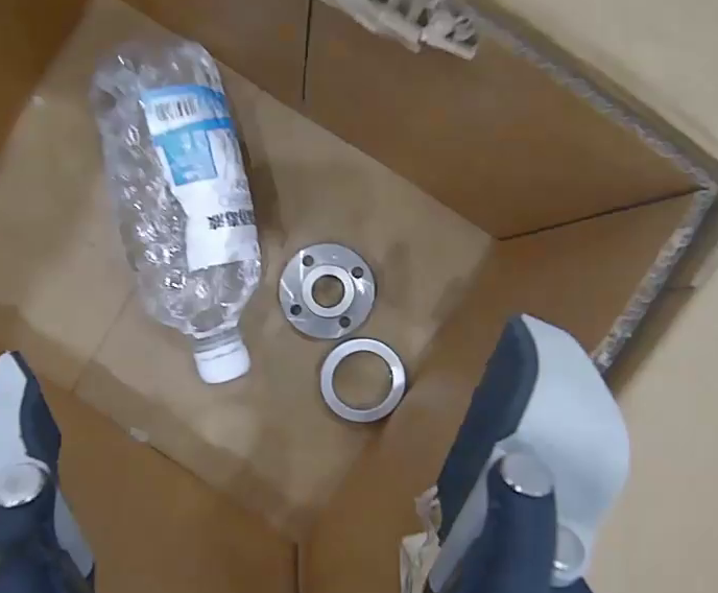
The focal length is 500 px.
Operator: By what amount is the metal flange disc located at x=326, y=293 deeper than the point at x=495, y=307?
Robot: 0.043 m farther.
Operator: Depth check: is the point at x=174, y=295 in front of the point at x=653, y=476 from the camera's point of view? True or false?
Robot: false
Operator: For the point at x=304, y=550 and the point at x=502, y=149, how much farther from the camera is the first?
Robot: The point at x=304, y=550 is 0.089 m farther back.
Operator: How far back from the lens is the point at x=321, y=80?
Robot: It's roughly 0.250 m from the lens.
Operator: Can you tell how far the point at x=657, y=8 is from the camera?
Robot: Somewhere near 0.154 m.
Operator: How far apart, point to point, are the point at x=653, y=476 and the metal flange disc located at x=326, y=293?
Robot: 0.189 m
